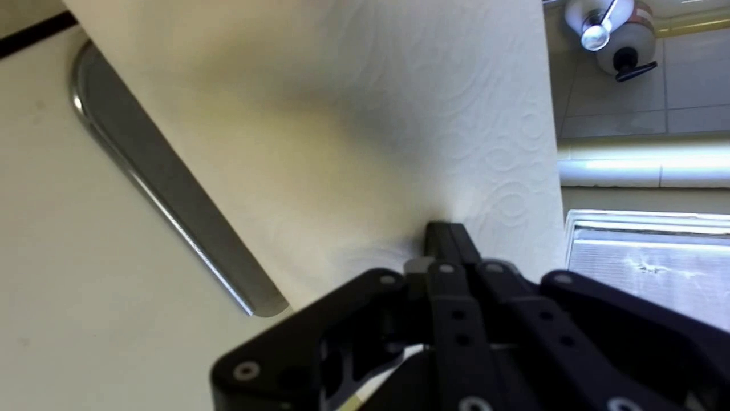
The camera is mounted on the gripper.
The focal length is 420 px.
The depth of the surface at column 665, row 25 minus the depth of the surface at column 623, row 168 comes out to 4.6 in.
Relative to the camera, the surface at column 123, row 137 sits at a depth of 7.4 in.
The picture puts the surface at column 593, row 28 at a depth of 18.6 in.
Seen from the camera, the surface at column 78, row 209 lies at a depth of 7.0 in.
